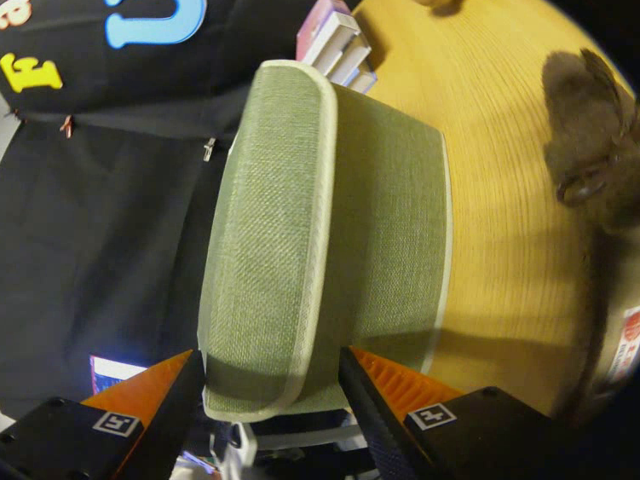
What depth does the camera see the spot at pixel (359, 214) at?
Answer:
In camera coordinates, the spot at pixel (359, 214) has a depth of 0.172m.
What depth does the camera see the green woven fabric storage box at (316, 238) at?
Answer:
From the viewpoint of this photo, the green woven fabric storage box at (316, 238) is 0.138m away.
In terms of distance from the camera, does the spot at pixel (385, 409) exceed the yellow wooden table at (487, 263)? Yes or no?
Answer:
No
Along the viewing direction, how far away is the spot at pixel (430, 228)?
Answer:
Measured from the camera, the spot at pixel (430, 228) is 0.200m away.
